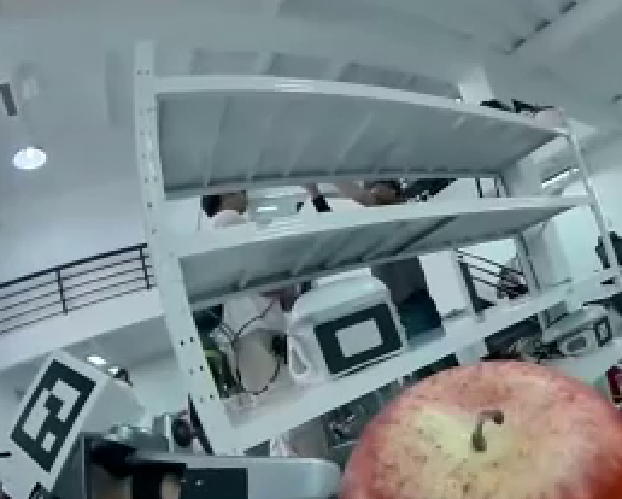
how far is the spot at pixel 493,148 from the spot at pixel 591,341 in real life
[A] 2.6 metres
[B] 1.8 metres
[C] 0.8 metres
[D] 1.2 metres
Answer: [D] 1.2 metres
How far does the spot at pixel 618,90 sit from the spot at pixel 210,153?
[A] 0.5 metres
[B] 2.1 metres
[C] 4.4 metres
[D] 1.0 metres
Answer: [C] 4.4 metres
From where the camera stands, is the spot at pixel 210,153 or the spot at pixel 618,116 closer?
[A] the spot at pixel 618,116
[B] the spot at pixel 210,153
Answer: [B] the spot at pixel 210,153
